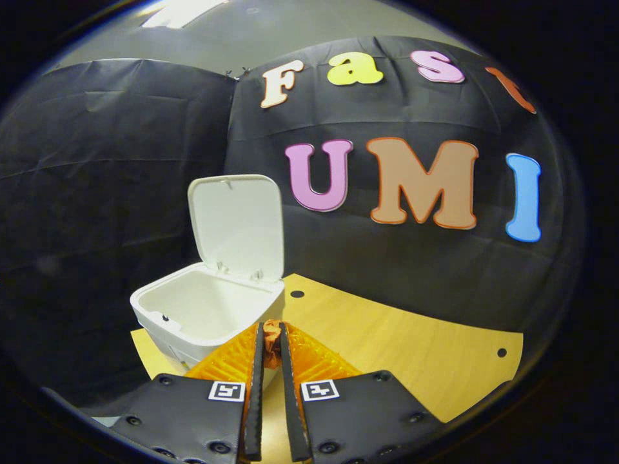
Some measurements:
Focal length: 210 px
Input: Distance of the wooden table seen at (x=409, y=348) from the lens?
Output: 0.467 metres
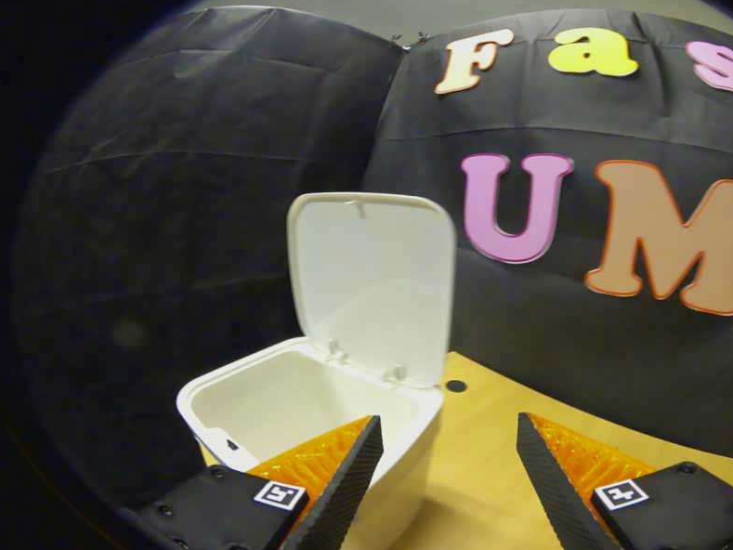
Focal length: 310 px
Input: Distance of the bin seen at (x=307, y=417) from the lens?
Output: 0.343 metres
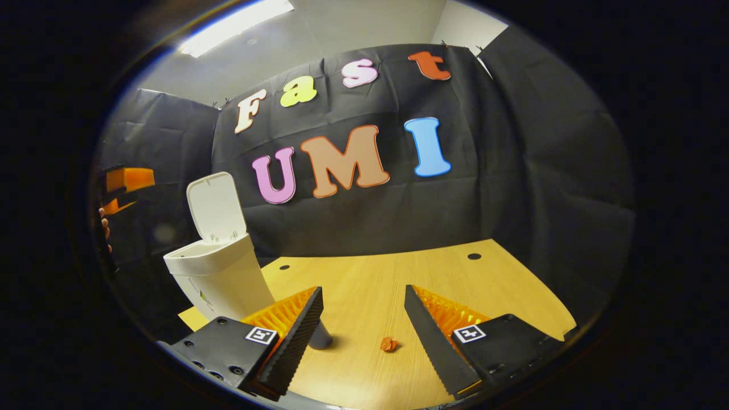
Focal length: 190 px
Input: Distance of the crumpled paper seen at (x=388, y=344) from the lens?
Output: 0.296 metres
